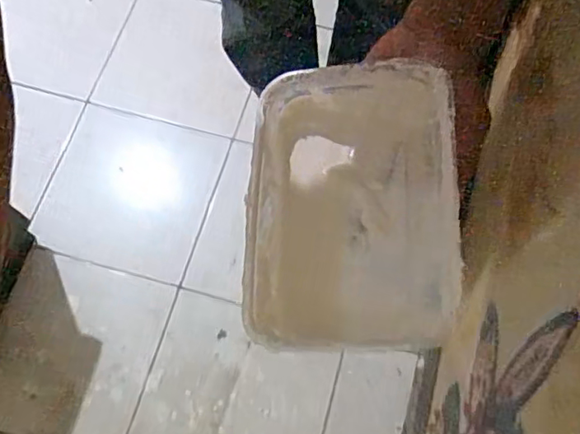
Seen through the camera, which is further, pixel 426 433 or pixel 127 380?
pixel 127 380

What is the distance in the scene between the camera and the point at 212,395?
0.896 meters

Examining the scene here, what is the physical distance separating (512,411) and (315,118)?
32.8cm

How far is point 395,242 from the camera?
0.338m

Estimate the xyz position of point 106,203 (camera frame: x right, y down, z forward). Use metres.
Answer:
(-0.337, -0.024, 1.049)

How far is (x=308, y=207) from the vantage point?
35.3 centimetres

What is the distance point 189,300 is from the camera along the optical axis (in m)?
0.952

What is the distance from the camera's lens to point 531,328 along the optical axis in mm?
504

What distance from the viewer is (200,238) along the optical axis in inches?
38.85

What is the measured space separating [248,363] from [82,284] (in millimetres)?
323

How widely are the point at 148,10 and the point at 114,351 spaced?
69.4 centimetres

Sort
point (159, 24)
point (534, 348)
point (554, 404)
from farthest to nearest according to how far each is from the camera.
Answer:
point (159, 24)
point (534, 348)
point (554, 404)

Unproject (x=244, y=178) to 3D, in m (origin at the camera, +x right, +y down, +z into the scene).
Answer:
(-0.082, -0.069, 1.014)

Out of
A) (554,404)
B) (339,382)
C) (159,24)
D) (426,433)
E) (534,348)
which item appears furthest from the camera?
(159,24)

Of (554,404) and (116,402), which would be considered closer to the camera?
(554,404)

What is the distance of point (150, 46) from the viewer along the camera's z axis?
117.5cm

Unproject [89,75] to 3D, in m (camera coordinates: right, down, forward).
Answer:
(-0.394, -0.278, 1.123)

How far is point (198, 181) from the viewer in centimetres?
104.5

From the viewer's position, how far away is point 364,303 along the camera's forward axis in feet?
1.064

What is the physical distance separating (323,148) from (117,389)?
696 millimetres

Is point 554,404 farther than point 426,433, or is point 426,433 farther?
point 426,433

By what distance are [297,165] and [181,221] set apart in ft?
2.261

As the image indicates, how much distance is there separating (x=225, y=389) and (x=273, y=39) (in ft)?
1.757
